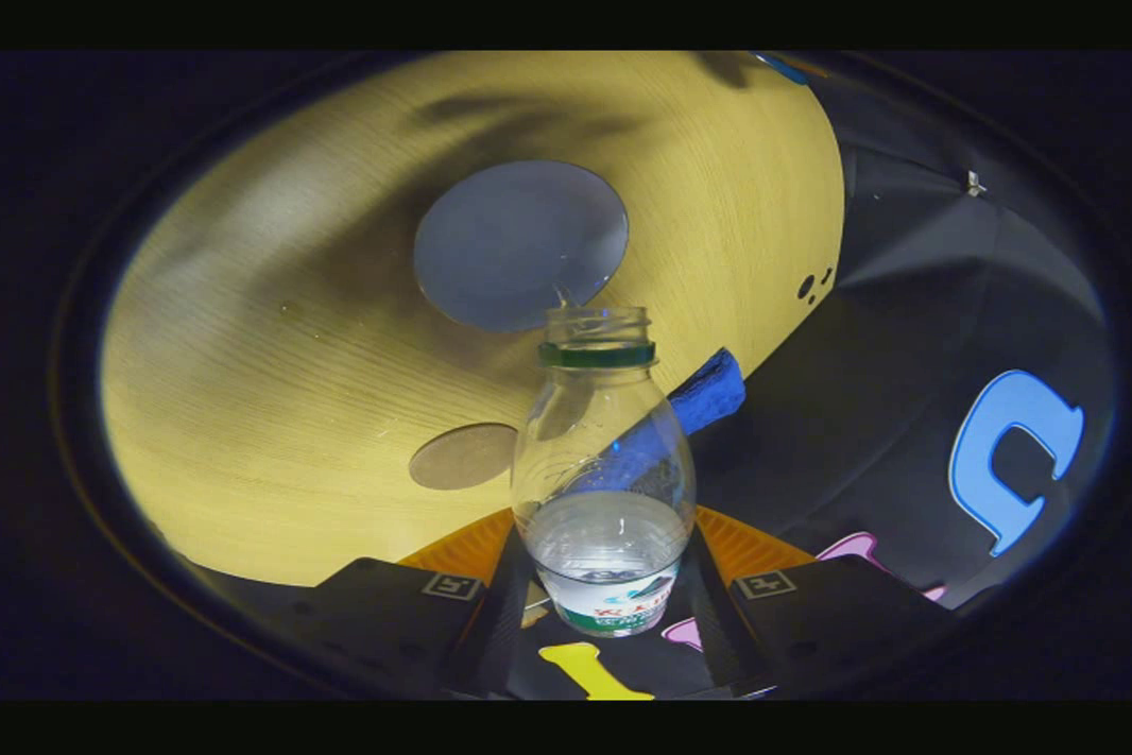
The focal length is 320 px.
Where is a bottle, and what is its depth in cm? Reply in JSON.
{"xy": [605, 491], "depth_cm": 9.4}
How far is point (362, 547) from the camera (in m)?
0.239
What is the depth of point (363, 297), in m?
0.125
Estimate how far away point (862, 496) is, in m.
0.309
